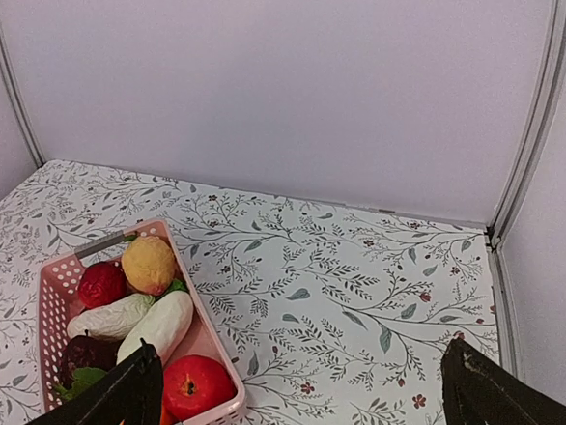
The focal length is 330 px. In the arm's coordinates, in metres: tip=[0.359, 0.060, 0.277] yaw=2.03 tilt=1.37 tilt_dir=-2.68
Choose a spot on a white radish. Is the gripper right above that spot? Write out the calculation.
White radish: at (163, 327)
Spot straight below the gripper: below the image
Gap right in the image ≈ -0.162 m
Gap up in the image ≈ 0.136 m
Image right, in the arm's axes = (cos(yaw), sin(yaw)) = (cos(2.03), sin(2.03)) = (-0.443, 0.896)
Image up, in the arm's axes = (-sin(yaw), cos(yaw)) = (-0.896, -0.443)
Move = gap right × image right + gap up × image up = -0.162 × (-0.443, 0.896) + 0.136 × (-0.896, -0.443) = (-0.050, -0.205) m
New position = tip + move = (0.359, 0.060) + (-0.050, -0.205) = (0.309, -0.145) m
Distance to move = √((-0.050)² + (-0.205)²) = 0.211 m
Lined up (within 0.02 m)? 0.211 ≥ 0.02, so no
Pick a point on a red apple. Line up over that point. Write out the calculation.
Red apple: at (103, 279)
Spot straight below the gripper: below the image
Gap right in the image ≈ -0.263 m
Gap up in the image ≈ 0.190 m
Image right, in the arm's axes = (cos(yaw), sin(yaw)) = (cos(2.03), sin(2.03)) = (-0.443, 0.896)
Image up, in the arm's axes = (-sin(yaw), cos(yaw)) = (-0.896, -0.443)
Move = gap right × image right + gap up × image up = -0.263 × (-0.443, 0.896) + 0.190 × (-0.896, -0.443) = (-0.054, -0.320) m
New position = tip + move = (0.359, 0.060) + (-0.054, -0.320) = (0.305, -0.260) m
Distance to move = √((-0.054)² + (-0.320)²) = 0.325 m
Lined up already (within 0.02 m)? 0.325 ≥ 0.02, so no
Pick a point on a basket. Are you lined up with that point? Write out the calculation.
Basket: at (60, 303)
Spot straight below the gripper: below the image
Gap right in the image ≈ -0.347 m
Gap up in the image ≈ 0.162 m
Image right, in the arm's axes = (cos(yaw), sin(yaw)) = (cos(2.03), sin(2.03)) = (-0.443, 0.896)
Image up, in the arm's axes = (-sin(yaw), cos(yaw)) = (-0.896, -0.443)
Move = gap right × image right + gap up × image up = -0.347 × (-0.443, 0.896) + 0.162 × (-0.896, -0.443) = (0.009, -0.383) m
New position = tip + move = (0.359, 0.060) + (0.009, -0.383) = (0.368, -0.323) m
Distance to move = √(0.009² + (-0.383)²) = 0.383 m
Lined up (within 0.02 m)? 0.383 ≥ 0.02, so no
